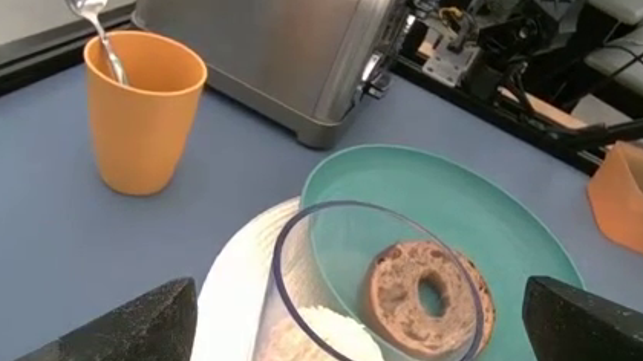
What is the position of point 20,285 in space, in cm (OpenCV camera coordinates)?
(-18.7, 6.5, 29.7)

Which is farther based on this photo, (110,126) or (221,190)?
(221,190)

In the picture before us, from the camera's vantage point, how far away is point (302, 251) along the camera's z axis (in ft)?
0.710

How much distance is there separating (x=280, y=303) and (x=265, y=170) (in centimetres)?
30.1

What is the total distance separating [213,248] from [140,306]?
0.943 feet

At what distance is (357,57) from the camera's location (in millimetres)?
459

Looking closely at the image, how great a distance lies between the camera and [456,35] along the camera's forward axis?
780mm

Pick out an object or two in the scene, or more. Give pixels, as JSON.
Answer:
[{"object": "glass", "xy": [346, 328]}]

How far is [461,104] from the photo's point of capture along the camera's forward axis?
70.3 centimetres

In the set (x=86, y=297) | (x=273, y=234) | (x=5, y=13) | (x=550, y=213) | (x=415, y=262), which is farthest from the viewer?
(x=5, y=13)

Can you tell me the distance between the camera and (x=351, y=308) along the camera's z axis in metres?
0.252

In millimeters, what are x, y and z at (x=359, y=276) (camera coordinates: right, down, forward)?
(19, 48, 247)

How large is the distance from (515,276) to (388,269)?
9.97 inches

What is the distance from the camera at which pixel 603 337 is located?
0.079m

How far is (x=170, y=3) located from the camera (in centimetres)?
48.3

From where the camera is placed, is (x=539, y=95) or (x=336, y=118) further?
(x=539, y=95)

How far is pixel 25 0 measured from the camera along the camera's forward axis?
2.213 meters

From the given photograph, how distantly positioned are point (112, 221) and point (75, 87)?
0.171 metres
